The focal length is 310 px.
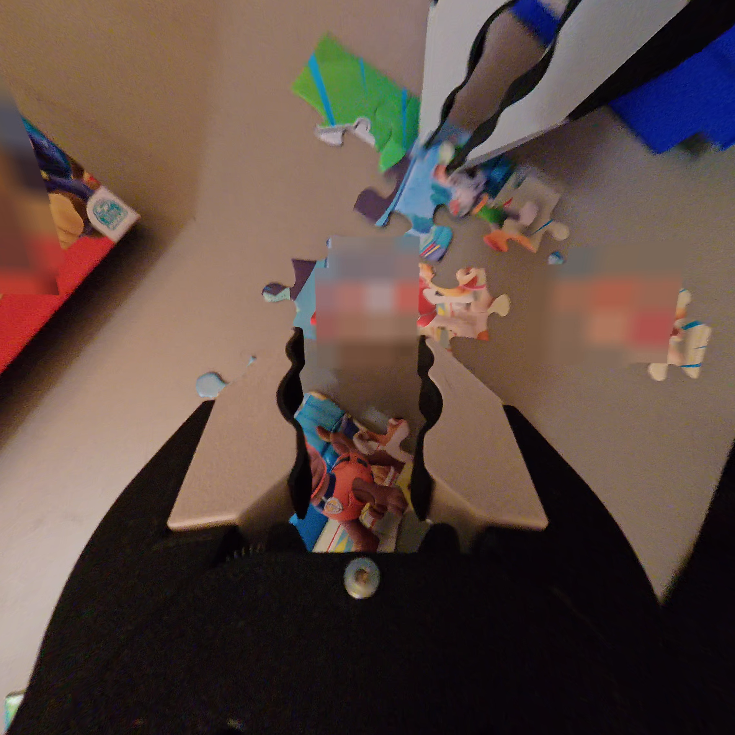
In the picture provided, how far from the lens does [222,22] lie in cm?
17.0

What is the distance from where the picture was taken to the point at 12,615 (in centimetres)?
13.3

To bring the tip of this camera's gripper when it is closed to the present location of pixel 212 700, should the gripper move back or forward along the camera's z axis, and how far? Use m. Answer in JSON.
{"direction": "back", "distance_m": 0.114}

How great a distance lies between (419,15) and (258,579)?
0.972 ft

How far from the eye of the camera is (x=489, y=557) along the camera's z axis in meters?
0.06

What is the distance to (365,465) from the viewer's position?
0.17 m

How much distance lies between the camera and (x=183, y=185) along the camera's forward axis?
0.16m

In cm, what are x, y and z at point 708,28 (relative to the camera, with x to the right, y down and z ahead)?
(9.9, -9.9, 9.0)

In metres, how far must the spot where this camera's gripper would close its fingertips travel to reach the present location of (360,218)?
0.08

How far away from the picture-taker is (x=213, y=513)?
0.06 metres

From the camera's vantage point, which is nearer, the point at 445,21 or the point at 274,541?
the point at 274,541

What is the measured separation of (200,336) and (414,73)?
0.20 metres

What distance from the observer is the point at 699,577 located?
0.20 m

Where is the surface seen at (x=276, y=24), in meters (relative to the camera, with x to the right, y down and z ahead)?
(-0.052, -0.195, 0.176)

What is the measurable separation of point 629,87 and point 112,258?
0.742 ft

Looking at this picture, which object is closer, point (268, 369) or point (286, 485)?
point (286, 485)

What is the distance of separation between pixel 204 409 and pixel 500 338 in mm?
165

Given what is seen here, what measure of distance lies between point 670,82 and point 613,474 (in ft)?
0.79

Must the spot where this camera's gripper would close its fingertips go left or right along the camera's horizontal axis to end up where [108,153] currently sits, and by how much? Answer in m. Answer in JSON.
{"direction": "left", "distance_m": 0.130}

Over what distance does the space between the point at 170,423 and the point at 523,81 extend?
0.22 m

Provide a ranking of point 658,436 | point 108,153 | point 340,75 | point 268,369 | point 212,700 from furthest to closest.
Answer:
1. point 658,436
2. point 340,75
3. point 108,153
4. point 268,369
5. point 212,700

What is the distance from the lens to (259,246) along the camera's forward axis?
6.53 inches

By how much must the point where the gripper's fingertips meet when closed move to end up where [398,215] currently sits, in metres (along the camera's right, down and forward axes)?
(0.018, -0.075, 0.029)

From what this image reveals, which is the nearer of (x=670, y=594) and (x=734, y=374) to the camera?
(x=670, y=594)

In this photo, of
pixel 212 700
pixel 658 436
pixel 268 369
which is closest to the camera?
pixel 212 700

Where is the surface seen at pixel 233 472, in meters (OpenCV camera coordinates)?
(-0.031, 0.024, 0.071)

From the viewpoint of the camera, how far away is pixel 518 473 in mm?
72
